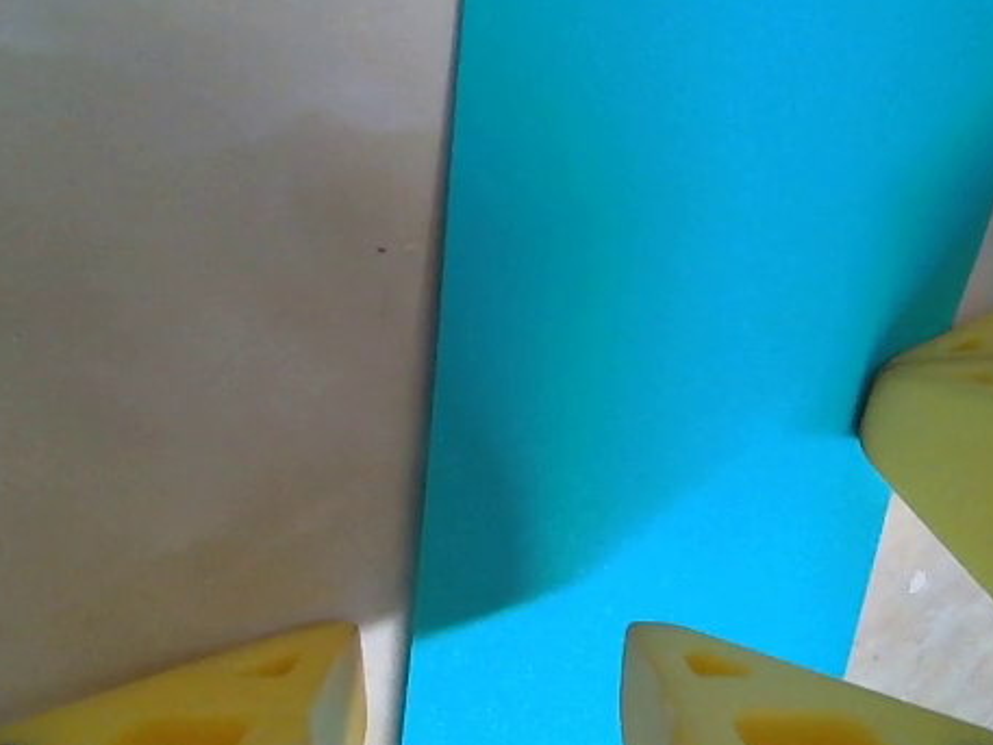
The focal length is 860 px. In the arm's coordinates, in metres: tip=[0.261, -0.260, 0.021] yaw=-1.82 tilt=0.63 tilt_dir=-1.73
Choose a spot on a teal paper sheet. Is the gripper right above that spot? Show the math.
Teal paper sheet: pixel (757, 44)
Where the gripper would land: (453, 623)
Error right in the image ≈ 0.040 m
Error up in the image ≈ 0.064 m
Image right, in the arm's axes = (cos(yaw), sin(yaw)) = (cos(-1.82), sin(-1.82)) = (-0.247, -0.969)
Image up, in the arm's axes = (-sin(yaw), cos(yaw)) = (0.969, -0.247)
Move = error right × image right + error up × image up = 0.040 × (-0.247, -0.969) + 0.064 × (0.969, -0.247) = (0.052, -0.055) m
Goal = tip + move = (0.261, -0.260) + (0.052, -0.055) = (0.313, -0.315) m
Distance to move = √(0.052² + (-0.055)²) = 0.076 m
Lined up (within 0.02 m)? 0.076 ≥ 0.02, so no
